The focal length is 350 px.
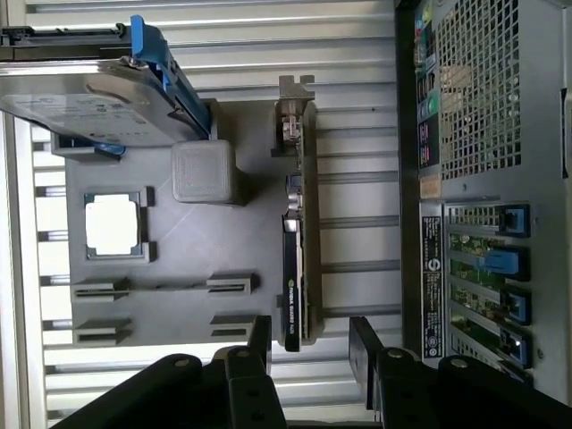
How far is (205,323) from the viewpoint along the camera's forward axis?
30.6 centimetres

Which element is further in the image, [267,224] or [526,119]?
[267,224]

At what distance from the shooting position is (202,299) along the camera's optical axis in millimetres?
305

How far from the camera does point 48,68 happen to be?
0.154 meters

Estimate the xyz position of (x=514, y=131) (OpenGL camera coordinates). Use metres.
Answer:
(0.110, 0.042, -0.169)

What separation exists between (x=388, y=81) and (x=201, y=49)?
0.166m

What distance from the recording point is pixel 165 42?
15.7cm

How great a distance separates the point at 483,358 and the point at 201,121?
0.821ft

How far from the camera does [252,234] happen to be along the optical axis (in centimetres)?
30.4

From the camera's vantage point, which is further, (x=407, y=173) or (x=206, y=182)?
(x=407, y=173)

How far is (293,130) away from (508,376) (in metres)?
0.172

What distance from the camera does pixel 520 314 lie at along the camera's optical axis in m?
0.164

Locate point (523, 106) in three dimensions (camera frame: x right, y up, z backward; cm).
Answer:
(11.0, 5.2, -16.2)

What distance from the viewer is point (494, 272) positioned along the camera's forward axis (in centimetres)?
17.8

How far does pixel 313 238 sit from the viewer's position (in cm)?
30.3

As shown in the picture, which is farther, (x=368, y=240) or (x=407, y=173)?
(x=368, y=240)

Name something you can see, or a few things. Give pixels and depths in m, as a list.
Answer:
- thin memory stick [165,285]: 0.304 m
- gpu [300,223]: 0.232 m
- square processor [112,223]: 0.287 m

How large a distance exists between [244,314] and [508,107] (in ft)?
0.790
